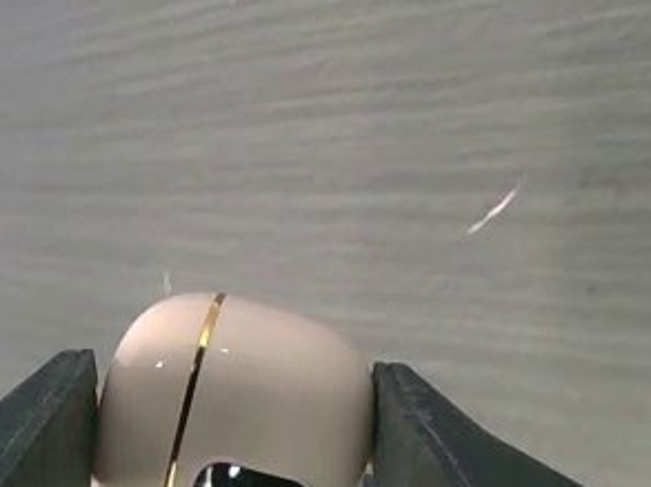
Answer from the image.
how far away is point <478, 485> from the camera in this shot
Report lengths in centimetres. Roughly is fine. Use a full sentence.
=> Seen from the camera, point <478, 485> lies at a depth of 9 cm.
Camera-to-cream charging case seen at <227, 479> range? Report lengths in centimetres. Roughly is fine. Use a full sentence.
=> The distance from the camera to the cream charging case seen at <227, 479> is 13 cm.
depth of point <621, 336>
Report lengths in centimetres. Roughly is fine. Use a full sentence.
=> The z-distance from the camera to point <621, 336> is 30 cm.
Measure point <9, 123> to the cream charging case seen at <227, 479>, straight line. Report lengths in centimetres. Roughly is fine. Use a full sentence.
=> From point <9, 123> to the cream charging case seen at <227, 479> it is 47 cm.
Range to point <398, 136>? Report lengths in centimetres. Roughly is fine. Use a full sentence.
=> Along the camera's viewing axis, point <398, 136> is 36 cm out.
